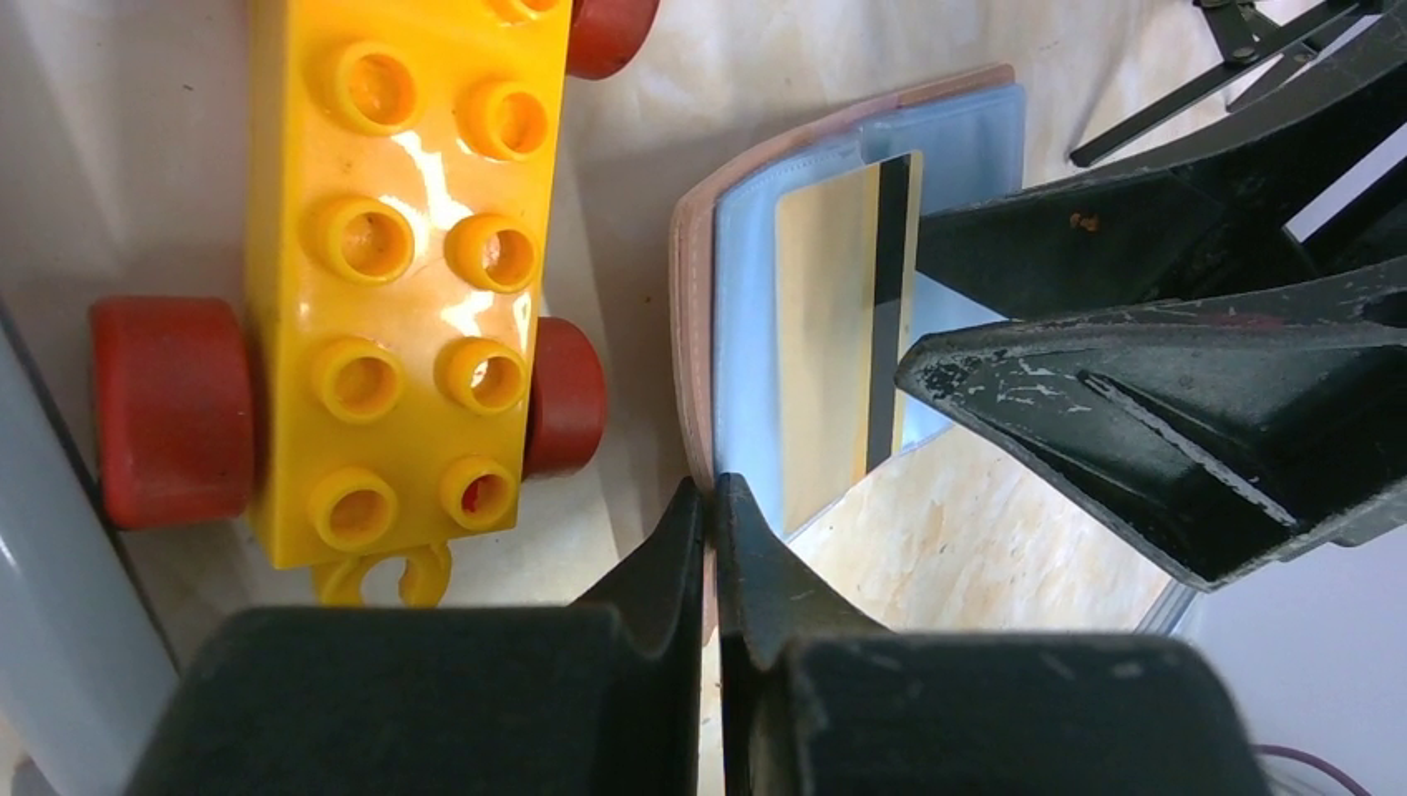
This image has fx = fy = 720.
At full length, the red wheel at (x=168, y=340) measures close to 2.5 cm.
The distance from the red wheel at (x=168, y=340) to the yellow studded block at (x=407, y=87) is 3.7 cm.
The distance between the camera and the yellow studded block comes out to 7.6 cm.
